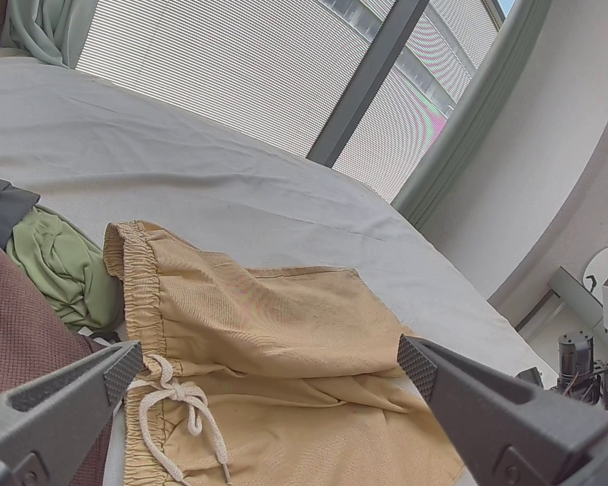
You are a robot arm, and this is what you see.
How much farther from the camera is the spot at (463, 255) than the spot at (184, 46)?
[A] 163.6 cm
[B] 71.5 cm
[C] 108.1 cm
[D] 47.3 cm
[C] 108.1 cm
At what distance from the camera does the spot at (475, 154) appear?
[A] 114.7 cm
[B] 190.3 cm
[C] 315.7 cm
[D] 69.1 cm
[B] 190.3 cm
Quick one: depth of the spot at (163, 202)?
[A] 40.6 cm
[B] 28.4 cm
[A] 40.6 cm
